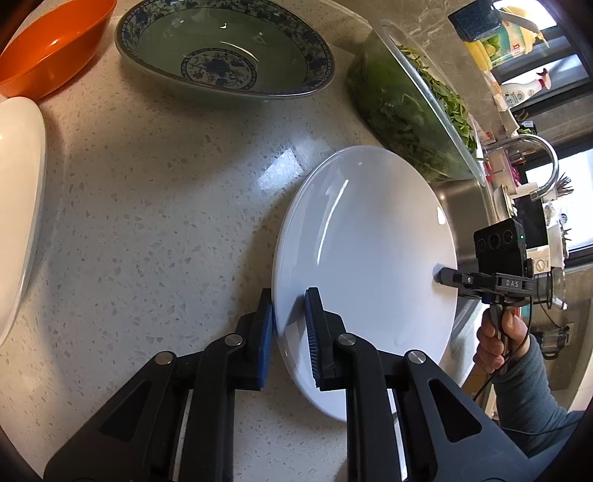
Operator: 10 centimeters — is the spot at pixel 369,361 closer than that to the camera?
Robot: yes
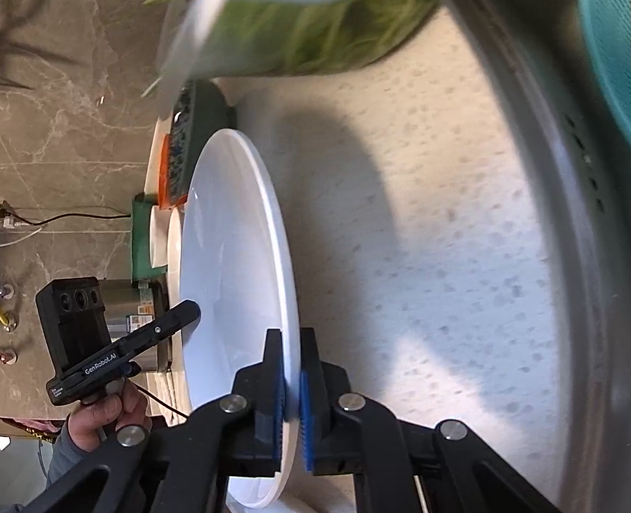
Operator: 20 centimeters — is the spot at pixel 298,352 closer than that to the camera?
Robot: yes
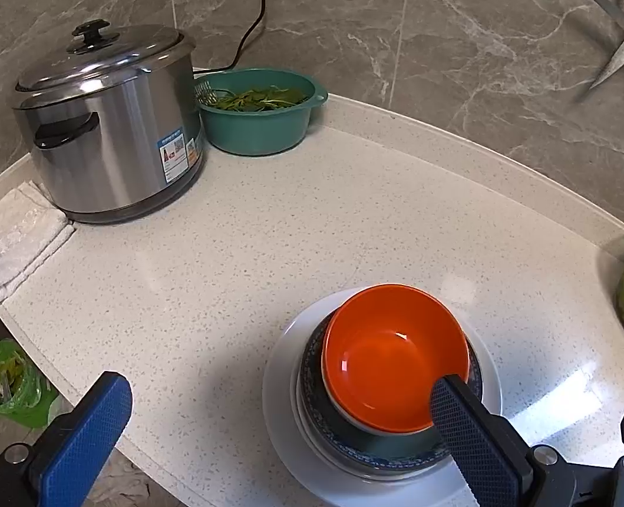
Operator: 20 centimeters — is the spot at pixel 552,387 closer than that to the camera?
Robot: no
